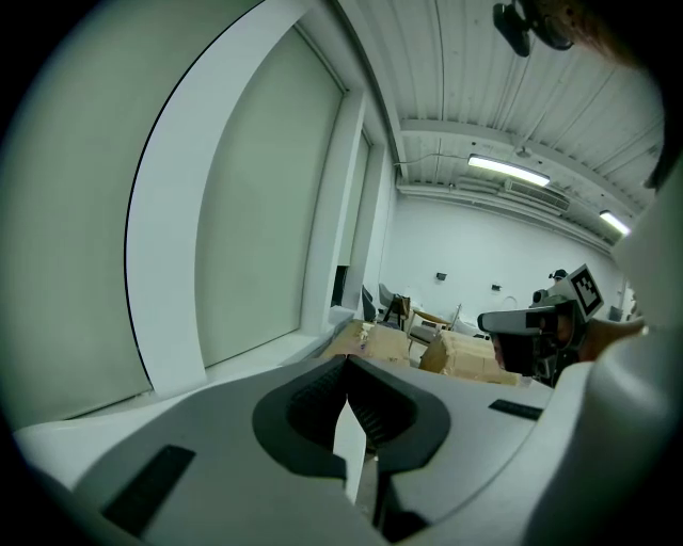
The camera is separated from the spot at pixel (388, 175) by 2.2 m.
The range from the camera to the spot at pixel (419, 335) is 1.6 m.
From where the picture was taken, the spot at pixel (448, 286) is about 2.9 m away.
Looking through the camera, the spot at pixel (482, 296) is about 2.6 m away.
